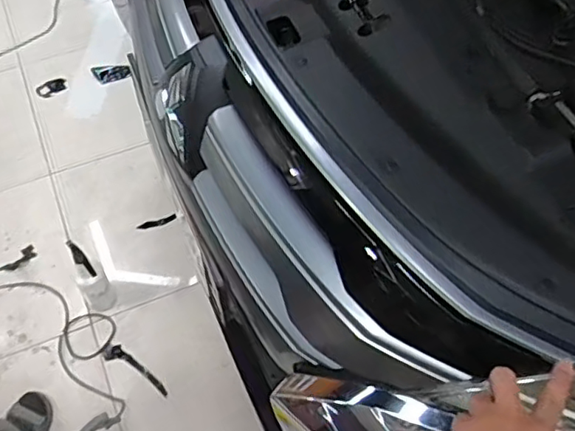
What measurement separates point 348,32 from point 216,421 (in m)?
1.072

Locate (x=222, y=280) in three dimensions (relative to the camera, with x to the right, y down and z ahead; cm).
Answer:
(-8.9, 9.0, 79.4)

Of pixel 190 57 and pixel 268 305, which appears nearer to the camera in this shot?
pixel 268 305

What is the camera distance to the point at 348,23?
812mm

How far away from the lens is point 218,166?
2.602ft

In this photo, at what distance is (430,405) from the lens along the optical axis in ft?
1.970

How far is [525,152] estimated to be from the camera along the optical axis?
26.32 inches

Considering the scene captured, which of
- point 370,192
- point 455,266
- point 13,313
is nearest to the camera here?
point 455,266

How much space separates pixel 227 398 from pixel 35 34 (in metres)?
1.739

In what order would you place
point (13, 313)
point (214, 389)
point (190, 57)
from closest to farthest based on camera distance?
point (190, 57)
point (214, 389)
point (13, 313)

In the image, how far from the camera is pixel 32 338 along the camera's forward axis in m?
1.633

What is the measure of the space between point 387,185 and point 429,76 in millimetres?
192

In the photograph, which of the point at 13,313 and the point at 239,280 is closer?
the point at 239,280

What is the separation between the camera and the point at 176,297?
158.9cm

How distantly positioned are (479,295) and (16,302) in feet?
5.003

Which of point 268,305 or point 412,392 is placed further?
point 268,305

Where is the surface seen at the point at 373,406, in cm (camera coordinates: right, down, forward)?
(9.2, 20.6, 62.8)

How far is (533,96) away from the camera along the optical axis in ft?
2.395

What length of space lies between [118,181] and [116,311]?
0.496 meters

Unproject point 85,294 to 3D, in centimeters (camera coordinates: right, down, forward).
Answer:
(-56.5, 22.3, 161.5)

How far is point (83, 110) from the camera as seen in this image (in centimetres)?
213.7

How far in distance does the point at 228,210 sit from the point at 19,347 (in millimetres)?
1140

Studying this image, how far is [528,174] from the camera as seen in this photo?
65.9cm
